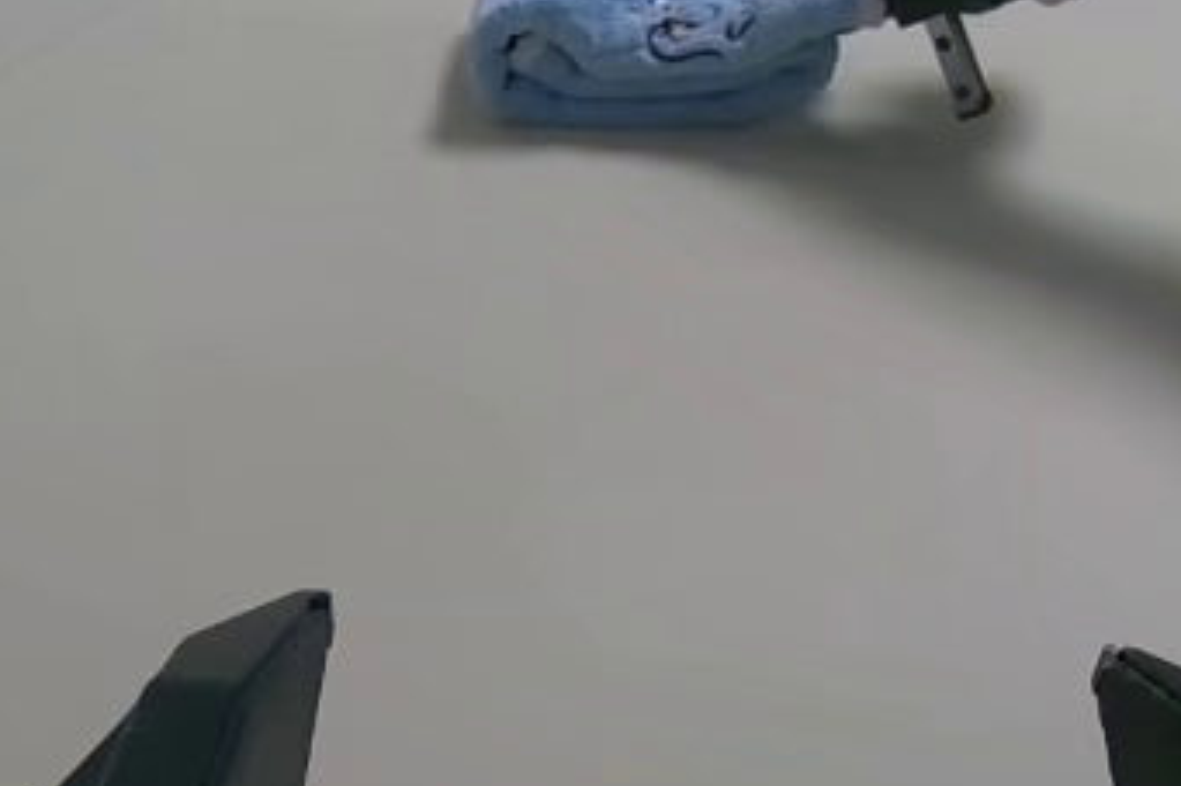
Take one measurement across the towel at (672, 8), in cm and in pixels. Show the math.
Actual span ≈ 15.1 cm
Endpoints: (476, 8), (881, 8)
Span in the image = 881 − 476 = 405 px
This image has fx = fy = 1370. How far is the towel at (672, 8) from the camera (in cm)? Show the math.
Distance from the camera = focal length × actual span ÷ span in the image = 1370 × 15.1 ÷ 405 = 51.1 cm
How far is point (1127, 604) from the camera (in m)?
0.334
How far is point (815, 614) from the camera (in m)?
0.336
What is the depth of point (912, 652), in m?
0.325
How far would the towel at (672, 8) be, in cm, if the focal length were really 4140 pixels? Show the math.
Distance from the camera = focal length × actual span ÷ span in the image = 4140 × 15.1 ÷ 405 = 154.4 cm
